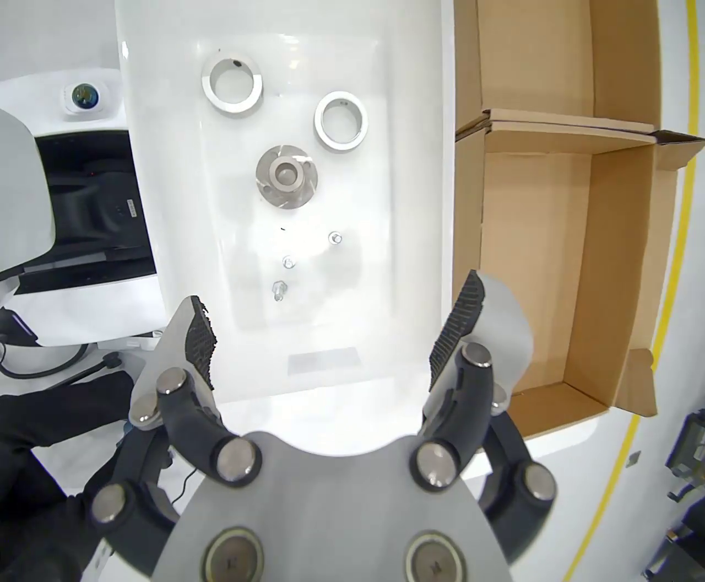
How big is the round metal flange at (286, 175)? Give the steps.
Actual size: about 5.6 cm
Opposite edges: (286, 145), (286, 209)
Size in the image = 209 - 145 = 64 px
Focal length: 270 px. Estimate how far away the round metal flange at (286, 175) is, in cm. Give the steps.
Distance = focal length * actual size / size in the image = 270 * 5.6 / 64 = 23.6 cm
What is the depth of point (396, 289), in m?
0.291
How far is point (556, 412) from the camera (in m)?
0.308
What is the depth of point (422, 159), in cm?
26.3
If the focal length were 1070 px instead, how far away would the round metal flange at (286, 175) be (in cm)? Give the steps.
Distance = focal length * actual size / size in the image = 1070 * 5.6 / 64 = 93.6 cm
